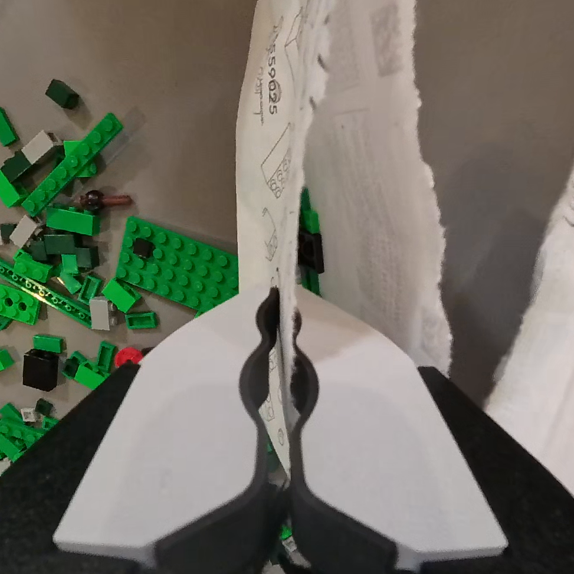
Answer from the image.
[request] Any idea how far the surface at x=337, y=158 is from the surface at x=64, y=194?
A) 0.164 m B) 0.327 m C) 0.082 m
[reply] A
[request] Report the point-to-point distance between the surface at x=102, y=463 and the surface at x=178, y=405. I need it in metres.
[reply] 0.017 m
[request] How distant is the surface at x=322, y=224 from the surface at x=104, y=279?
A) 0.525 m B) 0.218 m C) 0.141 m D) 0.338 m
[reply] C
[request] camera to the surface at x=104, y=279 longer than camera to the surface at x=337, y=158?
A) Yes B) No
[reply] A
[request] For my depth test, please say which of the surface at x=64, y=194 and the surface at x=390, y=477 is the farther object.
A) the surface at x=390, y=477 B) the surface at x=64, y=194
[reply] B
